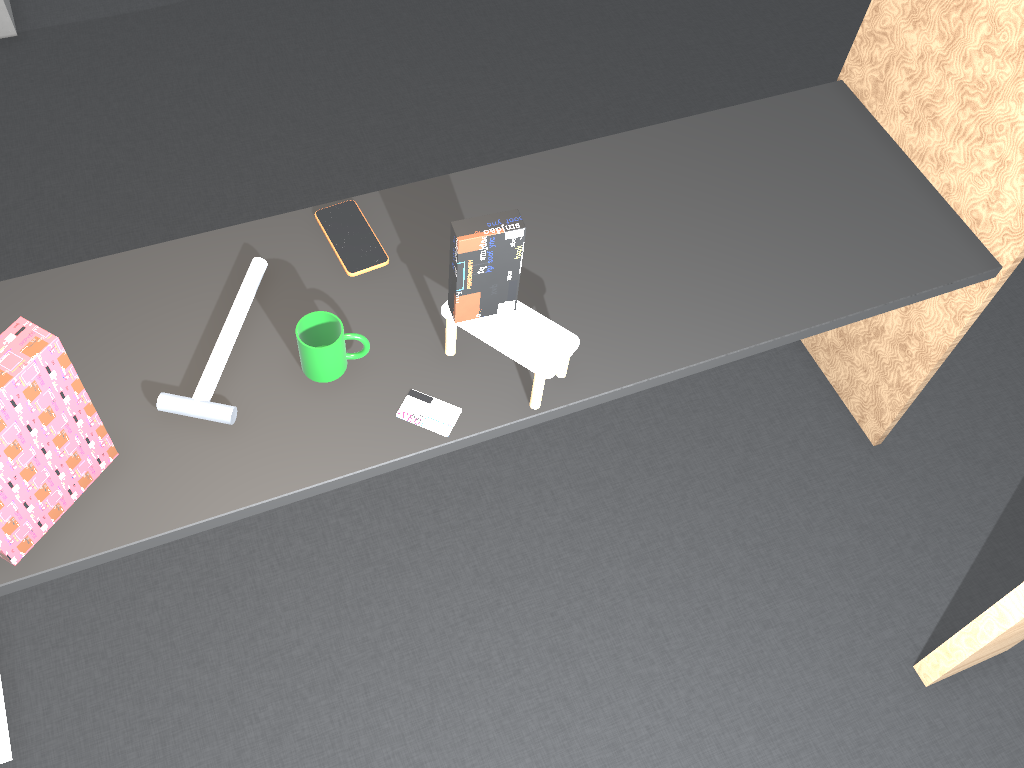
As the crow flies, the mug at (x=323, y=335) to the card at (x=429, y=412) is 0.2m.
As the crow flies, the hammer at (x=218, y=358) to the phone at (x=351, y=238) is 0.3m.
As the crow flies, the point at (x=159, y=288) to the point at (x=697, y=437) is 1.2m.
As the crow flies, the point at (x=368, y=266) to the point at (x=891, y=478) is 1.3m.
